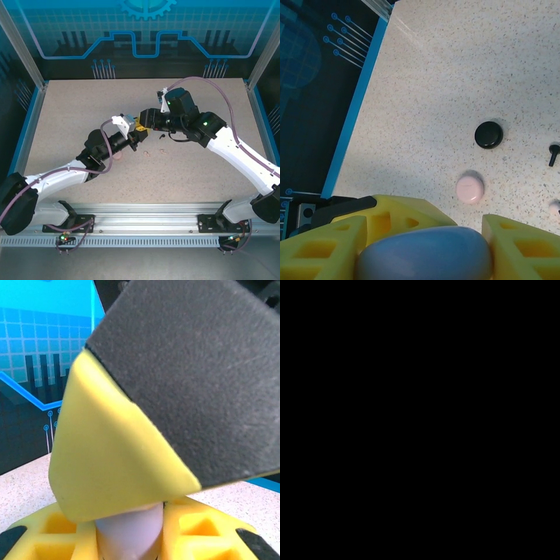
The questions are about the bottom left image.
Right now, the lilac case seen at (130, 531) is 3 centimetres from the gripper tips.
